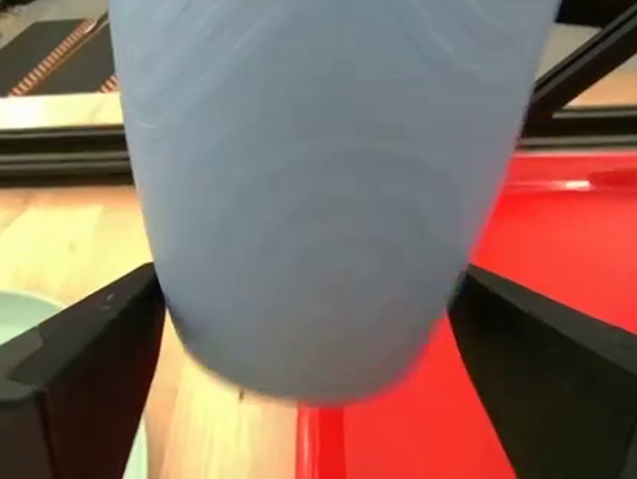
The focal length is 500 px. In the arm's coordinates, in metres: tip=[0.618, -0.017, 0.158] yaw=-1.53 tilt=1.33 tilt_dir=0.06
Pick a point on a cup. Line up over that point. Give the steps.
Cup: at (334, 156)
Where the gripper would land: below the image
Error right in the image ≈ 0.004 m
Error up in the image ≈ -0.019 m, ignoring height (the point only appears above the landing spot because of the viewpoint)
Image right, in the arm's axes = (cos(yaw), sin(yaw)) = (cos(-1.53), sin(-1.53)) = (0.041, -0.999)
Image up, in the arm's axes = (-sin(yaw), cos(yaw)) = (0.999, 0.041)
Move = error right × image right + error up × image up = 0.004 × (0.041, -0.999) + (-0.019) × (0.999, 0.041) = (-0.019, -0.005) m
Goal = tip + move = (0.618, -0.017) + (-0.019, -0.005) = (0.599, -0.022) m
Distance to move = √((-0.019)² + (-0.005)²) = 0.01965 m
Already lined up (within 0.02 m)? 0.01965 < 0.02, so yes
